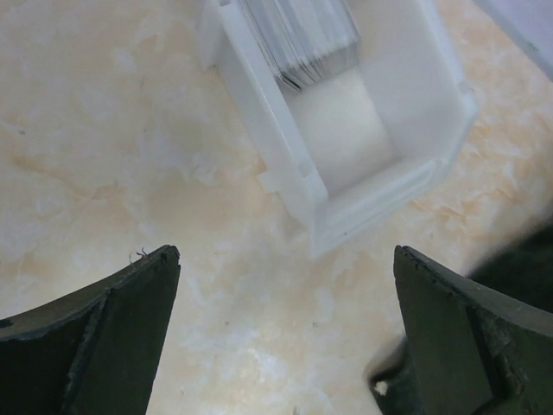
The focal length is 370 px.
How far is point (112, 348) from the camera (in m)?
0.093
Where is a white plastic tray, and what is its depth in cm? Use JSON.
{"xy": [359, 140], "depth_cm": 28.4}
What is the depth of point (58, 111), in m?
0.222
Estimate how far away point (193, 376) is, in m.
0.242
